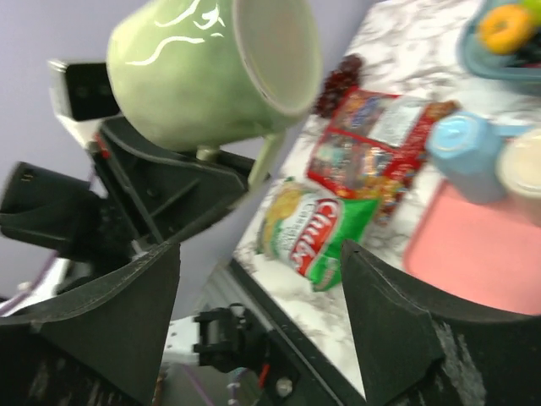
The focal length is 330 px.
Suppose the planner flips the frame vertically. Which side, left or right, holds the pink tray at (478,253)?
[1] right
[2] left

1

To tow the pink tray at (478,253) closer to the centre of the photo, which side of it should the rope be tied to, left or right?
[1] left
[2] right

1

